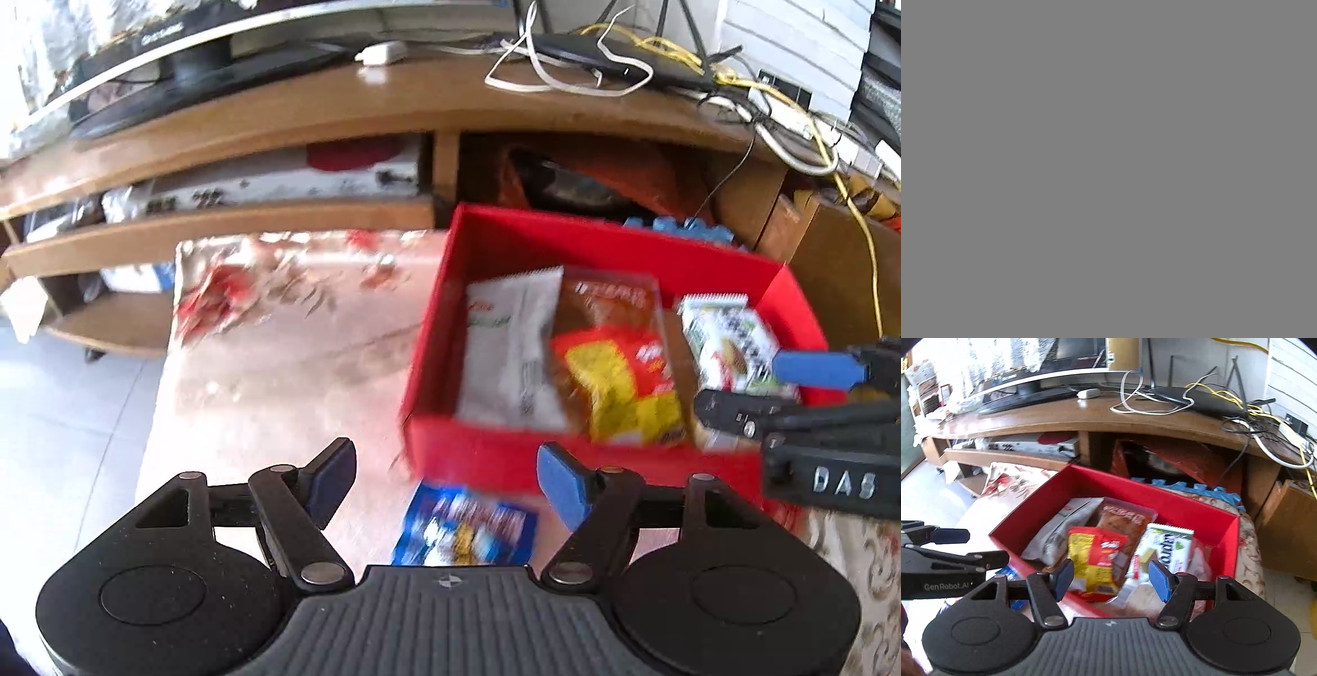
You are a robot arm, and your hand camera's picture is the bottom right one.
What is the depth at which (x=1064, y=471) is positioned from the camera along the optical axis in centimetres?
31.1

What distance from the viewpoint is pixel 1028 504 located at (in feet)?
0.868

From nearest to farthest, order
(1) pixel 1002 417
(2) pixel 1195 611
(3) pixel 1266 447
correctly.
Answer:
(2) pixel 1195 611, (3) pixel 1266 447, (1) pixel 1002 417

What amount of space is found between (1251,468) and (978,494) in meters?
0.921

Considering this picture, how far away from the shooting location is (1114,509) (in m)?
0.291

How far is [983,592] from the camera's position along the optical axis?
6.7 centimetres

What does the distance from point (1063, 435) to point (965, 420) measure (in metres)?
0.536

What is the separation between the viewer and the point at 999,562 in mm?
169

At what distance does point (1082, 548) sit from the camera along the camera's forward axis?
0.765 feet

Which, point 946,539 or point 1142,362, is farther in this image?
point 1142,362

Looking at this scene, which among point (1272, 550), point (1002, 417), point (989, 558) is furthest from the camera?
point (1002, 417)

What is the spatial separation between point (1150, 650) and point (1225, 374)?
0.746 meters

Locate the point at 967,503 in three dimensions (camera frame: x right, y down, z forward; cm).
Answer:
(-74.8, -8.2, 80.5)

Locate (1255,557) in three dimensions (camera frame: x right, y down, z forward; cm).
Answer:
(23.3, 6.3, 24.5)

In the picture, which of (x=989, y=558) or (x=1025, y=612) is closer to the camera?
(x=989, y=558)

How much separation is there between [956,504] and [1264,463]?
132.4cm

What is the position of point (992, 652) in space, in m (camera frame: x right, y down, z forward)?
(-0.032, 0.036, 0.035)

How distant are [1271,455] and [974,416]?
3.117 ft

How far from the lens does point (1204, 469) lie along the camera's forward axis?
379mm

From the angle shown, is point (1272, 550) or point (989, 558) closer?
point (989, 558)

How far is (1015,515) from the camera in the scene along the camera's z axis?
24.8 cm

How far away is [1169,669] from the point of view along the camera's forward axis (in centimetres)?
3.6

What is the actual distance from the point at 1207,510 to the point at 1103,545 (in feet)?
0.484
